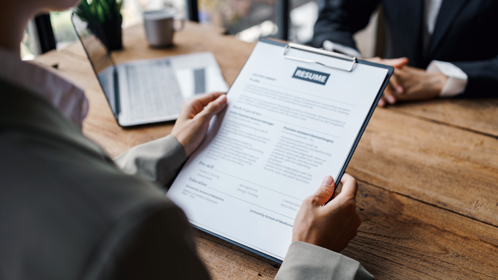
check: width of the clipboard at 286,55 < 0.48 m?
yes
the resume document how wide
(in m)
Around 0.22 m, I'd say.
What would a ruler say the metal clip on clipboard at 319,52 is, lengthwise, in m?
close to 0.11 m
